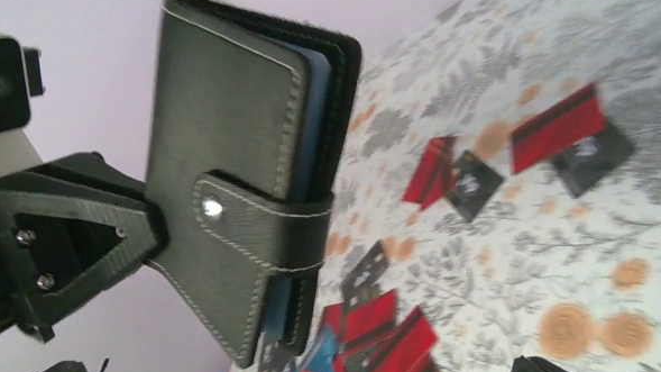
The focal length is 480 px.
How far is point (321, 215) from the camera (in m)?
0.12
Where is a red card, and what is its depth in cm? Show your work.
Location: (569, 123)
Edges: (513, 152), (599, 105)
Size in the image = sqrt((599 - 513)^2 + (152 - 105)^2) = 98 px
Real size ≈ 7.9 cm
Depth = focal length * real size / size in the image = 480 * 7.9 / 98 = 38.7 cm
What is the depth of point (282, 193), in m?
0.12
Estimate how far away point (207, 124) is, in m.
0.13
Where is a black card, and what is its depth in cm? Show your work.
Location: (480, 180)
Edges: (453, 205), (485, 164)
Size in the image = sqrt((485 - 453)^2 + (205 - 164)^2) = 52 px
Real size ≈ 5.0 cm
Depth = focal length * real size / size in the image = 480 * 5.0 / 52 = 46.2 cm
